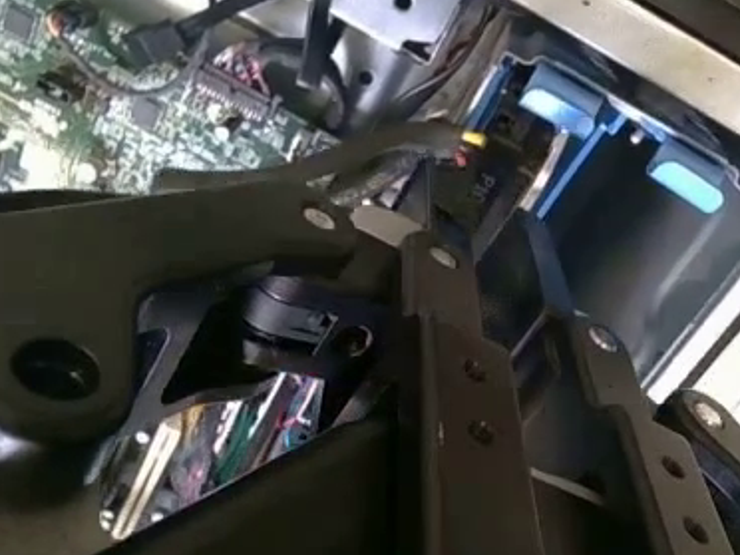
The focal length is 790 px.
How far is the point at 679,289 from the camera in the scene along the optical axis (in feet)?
0.645

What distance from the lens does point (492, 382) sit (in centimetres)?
9.2

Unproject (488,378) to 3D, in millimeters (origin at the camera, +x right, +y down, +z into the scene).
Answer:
(14, 12, 92)

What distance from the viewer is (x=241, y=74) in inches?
12.18

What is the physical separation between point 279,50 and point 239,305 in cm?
21.2

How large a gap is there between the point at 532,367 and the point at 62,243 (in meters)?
0.076

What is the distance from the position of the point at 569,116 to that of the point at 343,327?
7.5 cm

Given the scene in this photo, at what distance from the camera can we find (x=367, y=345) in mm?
116

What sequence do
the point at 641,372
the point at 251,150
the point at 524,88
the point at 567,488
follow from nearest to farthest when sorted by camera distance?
the point at 567,488
the point at 524,88
the point at 641,372
the point at 251,150

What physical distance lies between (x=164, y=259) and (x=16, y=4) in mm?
277

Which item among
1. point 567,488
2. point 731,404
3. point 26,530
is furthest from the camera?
point 731,404

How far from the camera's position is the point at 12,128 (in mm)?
343

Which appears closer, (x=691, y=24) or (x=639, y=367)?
(x=691, y=24)

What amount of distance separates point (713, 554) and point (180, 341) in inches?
2.60

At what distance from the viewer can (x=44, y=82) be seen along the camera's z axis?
329 mm

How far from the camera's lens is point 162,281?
8.9cm

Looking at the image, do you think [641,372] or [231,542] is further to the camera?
[641,372]

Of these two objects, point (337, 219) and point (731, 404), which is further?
point (731, 404)

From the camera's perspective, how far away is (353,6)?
0.714ft

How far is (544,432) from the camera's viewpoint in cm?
11.3

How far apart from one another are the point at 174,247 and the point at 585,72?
102mm

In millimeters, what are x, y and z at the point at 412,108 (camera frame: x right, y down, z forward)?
(13, -49, 227)

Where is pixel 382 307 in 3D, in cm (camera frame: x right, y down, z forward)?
(0.2, 0.4, 11.5)
